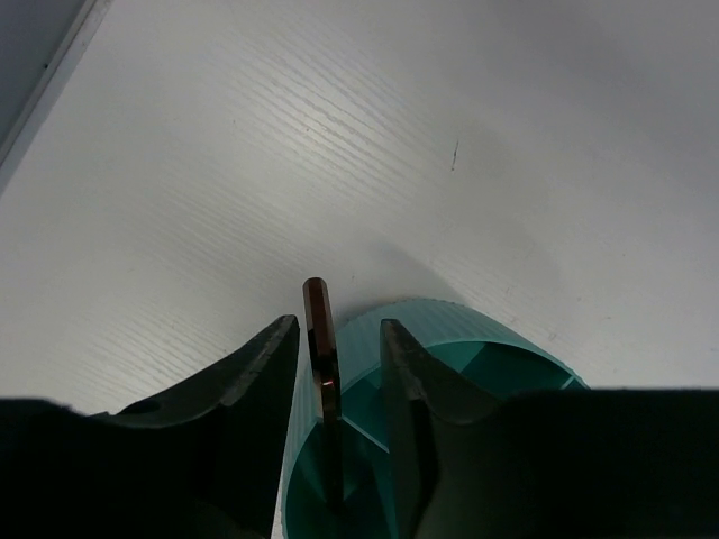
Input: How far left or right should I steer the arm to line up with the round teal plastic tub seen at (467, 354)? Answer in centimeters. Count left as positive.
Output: -7.0
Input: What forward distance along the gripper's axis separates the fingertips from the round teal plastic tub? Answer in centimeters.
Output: 4.5
